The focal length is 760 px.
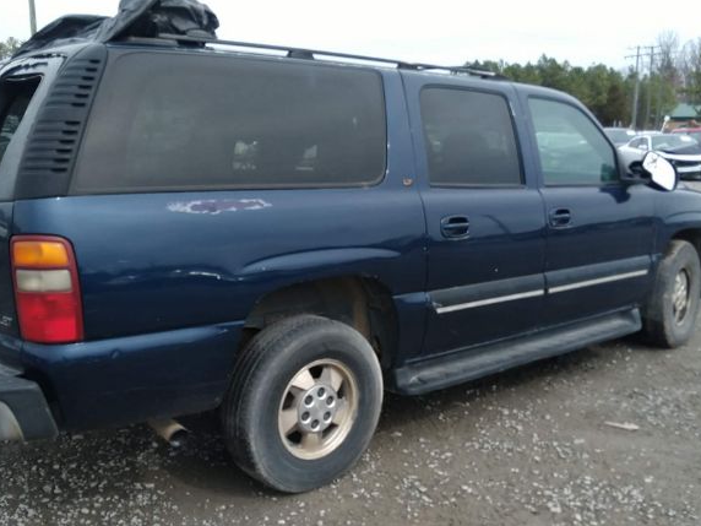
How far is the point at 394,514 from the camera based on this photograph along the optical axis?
3.17 m

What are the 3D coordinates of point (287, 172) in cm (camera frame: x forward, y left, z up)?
(324, 27, 38)

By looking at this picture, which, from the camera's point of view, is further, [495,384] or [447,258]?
[495,384]

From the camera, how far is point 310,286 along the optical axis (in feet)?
11.3

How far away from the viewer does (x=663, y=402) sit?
451 cm

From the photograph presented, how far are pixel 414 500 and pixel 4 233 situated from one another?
199cm

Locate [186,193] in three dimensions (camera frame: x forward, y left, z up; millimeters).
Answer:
(2897, 621, 264)

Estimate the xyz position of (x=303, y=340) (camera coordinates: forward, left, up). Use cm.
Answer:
(321, 20, -33)

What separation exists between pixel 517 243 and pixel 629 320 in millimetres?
1502

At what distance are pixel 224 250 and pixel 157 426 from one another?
80 centimetres

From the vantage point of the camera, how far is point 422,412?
4341 mm

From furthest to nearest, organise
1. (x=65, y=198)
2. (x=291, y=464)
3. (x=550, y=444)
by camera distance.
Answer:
(x=550, y=444) → (x=291, y=464) → (x=65, y=198)

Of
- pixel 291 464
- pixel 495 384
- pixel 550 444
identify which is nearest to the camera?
pixel 291 464

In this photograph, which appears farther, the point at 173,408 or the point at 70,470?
the point at 70,470

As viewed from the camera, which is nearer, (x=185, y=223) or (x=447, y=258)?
(x=185, y=223)

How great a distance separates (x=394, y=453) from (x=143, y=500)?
1.24 metres

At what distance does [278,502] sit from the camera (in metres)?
3.27

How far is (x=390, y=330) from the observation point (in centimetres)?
369

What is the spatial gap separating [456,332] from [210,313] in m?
1.46

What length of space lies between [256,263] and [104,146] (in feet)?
2.34

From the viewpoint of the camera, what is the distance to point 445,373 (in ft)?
12.7

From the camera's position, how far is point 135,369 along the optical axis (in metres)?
2.78

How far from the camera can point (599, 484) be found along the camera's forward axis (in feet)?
11.3
